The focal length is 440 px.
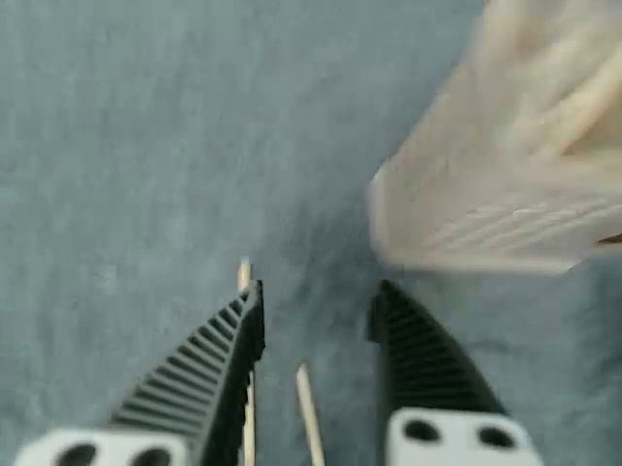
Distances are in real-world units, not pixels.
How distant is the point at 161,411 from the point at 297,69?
317 mm

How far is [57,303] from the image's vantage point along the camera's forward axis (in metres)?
0.264

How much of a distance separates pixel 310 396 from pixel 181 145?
19.3 cm

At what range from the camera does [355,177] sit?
1.050ft

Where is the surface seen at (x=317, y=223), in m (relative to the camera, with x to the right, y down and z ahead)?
(0.005, -0.008, 0.303)

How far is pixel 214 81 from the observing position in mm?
341

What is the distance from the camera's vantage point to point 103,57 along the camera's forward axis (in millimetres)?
342

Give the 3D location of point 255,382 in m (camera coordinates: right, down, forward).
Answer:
(-0.033, 0.087, 0.259)

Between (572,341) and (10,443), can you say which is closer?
(10,443)

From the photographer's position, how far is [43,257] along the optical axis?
0.273 m

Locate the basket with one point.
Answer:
(505, 193)

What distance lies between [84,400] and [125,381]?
0.024 m

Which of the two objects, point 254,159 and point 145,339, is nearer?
point 145,339

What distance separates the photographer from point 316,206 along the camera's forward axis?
1.009 ft

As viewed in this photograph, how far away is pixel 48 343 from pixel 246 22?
0.282 m

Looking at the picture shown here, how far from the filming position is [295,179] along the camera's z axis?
1.029 ft

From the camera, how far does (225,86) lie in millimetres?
339
